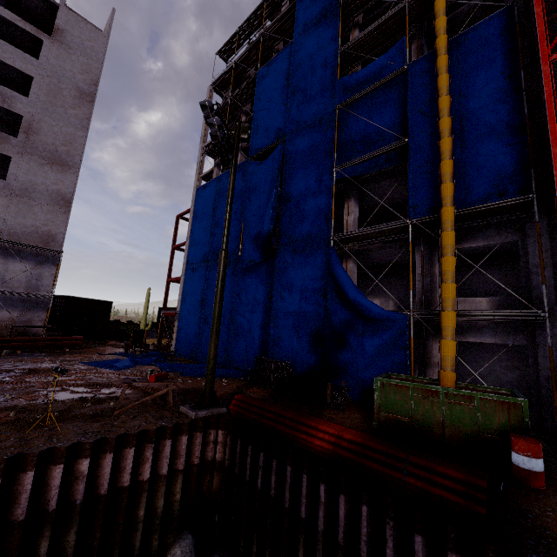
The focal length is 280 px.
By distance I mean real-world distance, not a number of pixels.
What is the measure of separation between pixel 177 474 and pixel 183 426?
1.28 m

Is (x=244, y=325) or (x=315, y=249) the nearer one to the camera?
(x=315, y=249)

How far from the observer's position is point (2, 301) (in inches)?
891

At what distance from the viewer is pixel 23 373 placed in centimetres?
1370

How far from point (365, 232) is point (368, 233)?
63 centimetres

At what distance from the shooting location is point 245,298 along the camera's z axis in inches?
745

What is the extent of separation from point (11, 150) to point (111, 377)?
77.2 feet

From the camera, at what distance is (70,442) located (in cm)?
655

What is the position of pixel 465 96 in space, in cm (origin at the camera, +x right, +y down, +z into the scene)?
(764, -746, 1140)

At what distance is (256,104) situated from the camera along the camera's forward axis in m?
22.5

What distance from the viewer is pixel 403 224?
40.3 ft

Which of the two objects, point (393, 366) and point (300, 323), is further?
point (300, 323)

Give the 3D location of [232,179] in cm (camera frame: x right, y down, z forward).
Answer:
(-184, -399, 1124)

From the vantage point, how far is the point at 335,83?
16688 millimetres

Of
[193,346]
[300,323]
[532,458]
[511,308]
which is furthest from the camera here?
[193,346]

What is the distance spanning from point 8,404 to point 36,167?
24847 mm

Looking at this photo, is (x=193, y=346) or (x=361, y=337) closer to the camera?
(x=361, y=337)

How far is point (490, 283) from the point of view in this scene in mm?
14500

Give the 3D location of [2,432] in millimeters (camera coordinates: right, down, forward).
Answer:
(-6779, 3790, 6832)

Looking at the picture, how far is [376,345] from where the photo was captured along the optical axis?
11.9 metres

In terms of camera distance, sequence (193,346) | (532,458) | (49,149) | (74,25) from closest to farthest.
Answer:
(532,458), (193,346), (49,149), (74,25)

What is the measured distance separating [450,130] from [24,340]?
29300 millimetres

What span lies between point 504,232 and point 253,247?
1310cm
